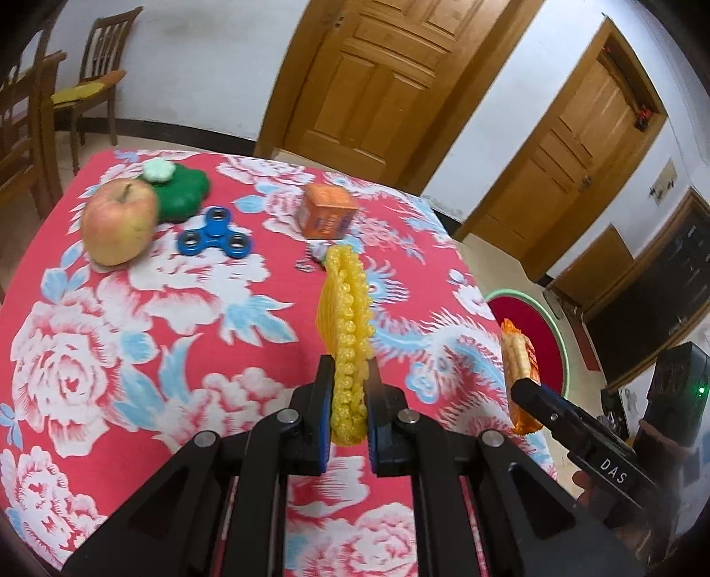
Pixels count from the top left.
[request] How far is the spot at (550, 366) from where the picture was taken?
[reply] 417 mm
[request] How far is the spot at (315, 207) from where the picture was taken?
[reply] 251 mm
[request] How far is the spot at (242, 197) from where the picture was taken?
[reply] 280 mm
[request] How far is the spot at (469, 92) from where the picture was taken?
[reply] 998 mm
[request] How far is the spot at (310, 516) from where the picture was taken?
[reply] 126 mm
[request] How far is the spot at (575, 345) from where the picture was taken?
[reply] 1679 mm
